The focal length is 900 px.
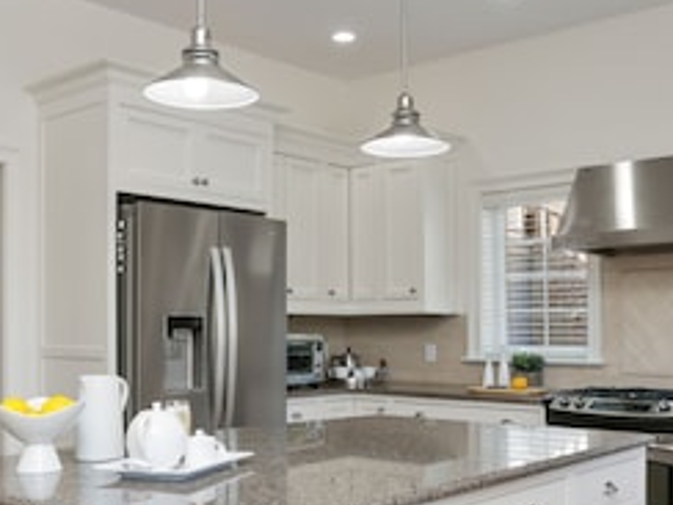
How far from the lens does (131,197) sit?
13.8 ft

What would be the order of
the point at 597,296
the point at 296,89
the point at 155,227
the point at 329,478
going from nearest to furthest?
the point at 329,478 → the point at 155,227 → the point at 597,296 → the point at 296,89

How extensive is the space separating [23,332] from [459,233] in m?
2.56

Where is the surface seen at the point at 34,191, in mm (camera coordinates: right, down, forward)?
(-1455, -279, 4477)

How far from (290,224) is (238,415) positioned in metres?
1.32

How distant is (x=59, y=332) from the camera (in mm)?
4269

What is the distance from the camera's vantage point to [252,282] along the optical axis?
15.0ft

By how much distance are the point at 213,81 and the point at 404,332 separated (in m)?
3.62

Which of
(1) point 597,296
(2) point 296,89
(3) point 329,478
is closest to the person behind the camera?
(3) point 329,478

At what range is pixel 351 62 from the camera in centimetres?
582

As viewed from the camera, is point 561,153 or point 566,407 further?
point 561,153

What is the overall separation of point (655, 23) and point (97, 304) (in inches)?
124

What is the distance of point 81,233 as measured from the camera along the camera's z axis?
421cm

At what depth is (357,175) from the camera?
18.7ft

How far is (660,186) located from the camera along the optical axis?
431 cm

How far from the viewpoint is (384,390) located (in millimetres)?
5173

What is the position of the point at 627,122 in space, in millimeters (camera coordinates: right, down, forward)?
(1545, -675, 4810)

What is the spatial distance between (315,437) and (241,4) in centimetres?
274

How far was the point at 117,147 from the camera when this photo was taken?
4.12 metres

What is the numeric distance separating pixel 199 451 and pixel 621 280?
3.21 m

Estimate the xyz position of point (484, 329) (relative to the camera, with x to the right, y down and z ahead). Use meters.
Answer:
(0.89, 0.47, 5.39)

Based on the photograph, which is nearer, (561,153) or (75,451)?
(75,451)

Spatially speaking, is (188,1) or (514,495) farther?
(188,1)
